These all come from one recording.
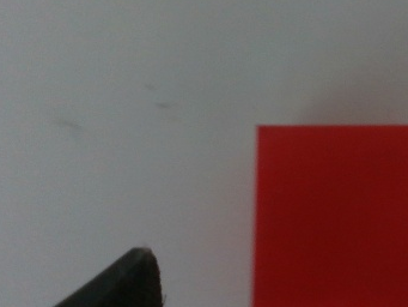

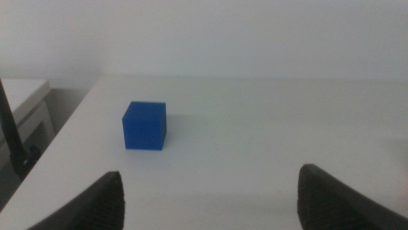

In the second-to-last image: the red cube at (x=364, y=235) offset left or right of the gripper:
Right: 0.010 meters
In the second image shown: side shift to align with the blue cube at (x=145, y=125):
Left: 0.083 meters
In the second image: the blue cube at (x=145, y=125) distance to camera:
0.389 meters
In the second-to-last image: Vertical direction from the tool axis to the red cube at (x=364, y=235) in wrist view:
Up
